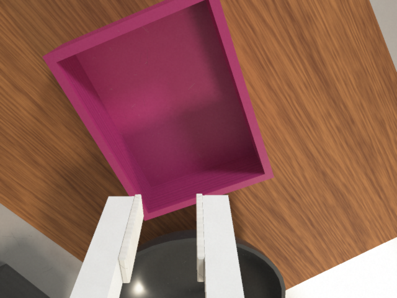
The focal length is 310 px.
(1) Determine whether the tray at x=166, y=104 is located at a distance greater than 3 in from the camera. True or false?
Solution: True.
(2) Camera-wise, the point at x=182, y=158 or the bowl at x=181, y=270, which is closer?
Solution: It's the point at x=182, y=158.
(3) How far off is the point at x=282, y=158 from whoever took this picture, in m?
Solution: About 0.213 m from the camera.
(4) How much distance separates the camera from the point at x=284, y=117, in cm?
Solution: 19.8 cm or so.
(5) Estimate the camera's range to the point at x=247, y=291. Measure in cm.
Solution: About 26.2 cm.
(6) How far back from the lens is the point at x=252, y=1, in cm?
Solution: Its depth is about 16.4 cm.
